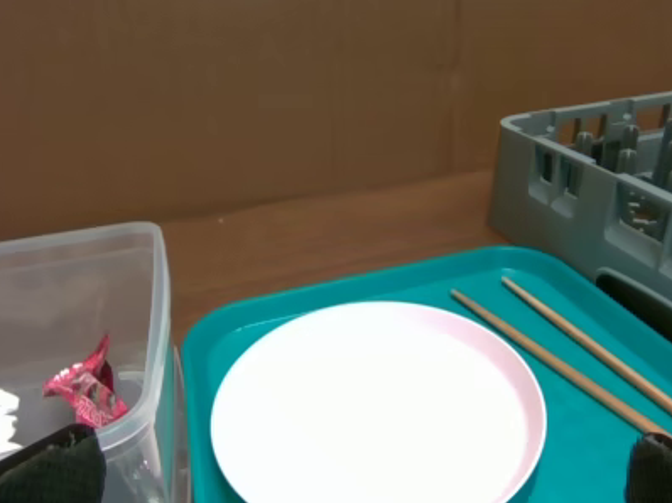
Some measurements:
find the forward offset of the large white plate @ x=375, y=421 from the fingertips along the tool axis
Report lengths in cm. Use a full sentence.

In the gripper's forward direction, the gap from the tips to the large white plate measures 17 cm.

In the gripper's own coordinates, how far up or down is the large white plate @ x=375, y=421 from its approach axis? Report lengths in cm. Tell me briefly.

It's 15 cm down.

